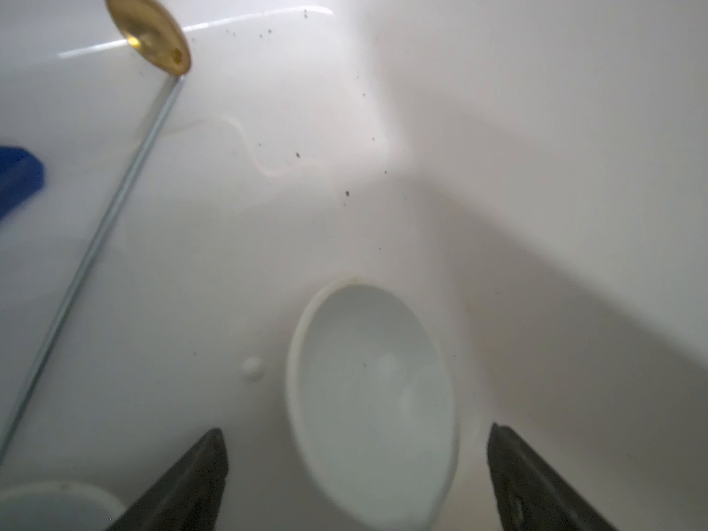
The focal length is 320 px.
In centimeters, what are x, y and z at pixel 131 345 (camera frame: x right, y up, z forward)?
(-6.0, -2.0, 8.6)

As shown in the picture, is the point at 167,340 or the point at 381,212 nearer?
the point at 167,340

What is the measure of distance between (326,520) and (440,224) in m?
0.113

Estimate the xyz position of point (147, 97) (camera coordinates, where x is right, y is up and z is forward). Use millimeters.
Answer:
(-54, 41, 83)

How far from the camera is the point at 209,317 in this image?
94 mm

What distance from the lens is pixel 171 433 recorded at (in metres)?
0.092

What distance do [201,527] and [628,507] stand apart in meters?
0.137

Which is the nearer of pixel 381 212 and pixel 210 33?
pixel 210 33

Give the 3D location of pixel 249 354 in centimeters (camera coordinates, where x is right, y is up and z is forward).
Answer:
(-3.3, -2.6, 10.0)

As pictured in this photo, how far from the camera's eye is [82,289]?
3.16 inches

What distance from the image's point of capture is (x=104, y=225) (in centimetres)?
8.2

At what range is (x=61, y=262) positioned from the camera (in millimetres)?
78

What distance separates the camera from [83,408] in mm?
82

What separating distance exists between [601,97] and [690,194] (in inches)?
1.01

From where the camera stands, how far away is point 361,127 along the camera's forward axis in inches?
4.44

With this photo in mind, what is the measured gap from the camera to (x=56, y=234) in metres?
0.077

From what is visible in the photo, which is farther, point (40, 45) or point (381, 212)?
point (381, 212)

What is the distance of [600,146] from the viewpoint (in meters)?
0.072

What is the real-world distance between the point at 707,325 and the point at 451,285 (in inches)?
3.01

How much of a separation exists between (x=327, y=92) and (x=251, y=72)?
24 mm

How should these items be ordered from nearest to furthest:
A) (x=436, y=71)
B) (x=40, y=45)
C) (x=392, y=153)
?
(x=40, y=45)
(x=436, y=71)
(x=392, y=153)

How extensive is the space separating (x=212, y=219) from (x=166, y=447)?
63 mm

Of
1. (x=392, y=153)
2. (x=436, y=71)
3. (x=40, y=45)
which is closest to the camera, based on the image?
(x=40, y=45)
